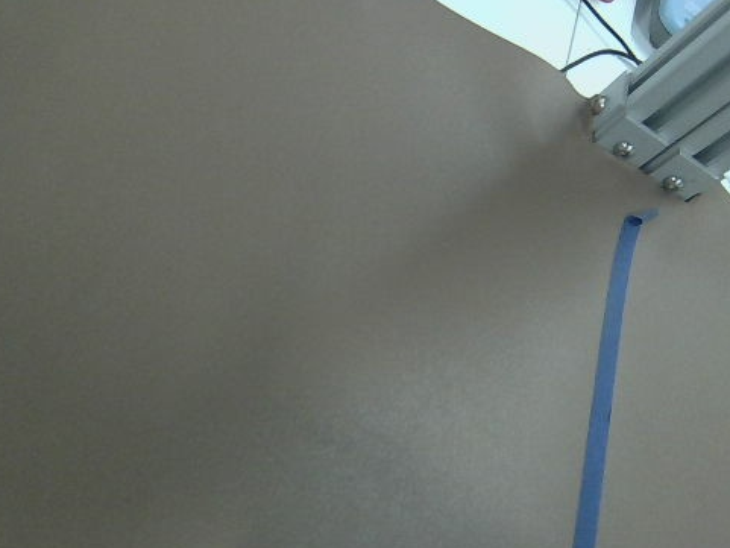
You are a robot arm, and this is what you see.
Taking depth into account, the point at (286,368) and the point at (175,521) are 5.8 centimeters apart.
For the point at (25,495) versus the point at (286,368), closer to the camera is the point at (25,495).
When the point at (243,418) and the point at (648,116) are compared by distance to the camera, the closer is the point at (243,418).
From where the picture was taken, the point at (727,261) is about 35.9 centimeters away.
The point at (243,418) and the point at (25,495) sit about 6.2 centimeters from each other.
As far as I can tell, the point at (143,506) is 19.6 centimeters from the camera.
The distance from the camera to the point at (175,521) is 19.8 centimeters.
The distance separating the point at (648,116) and the point at (143,506) is roughly 26.9 centimeters.
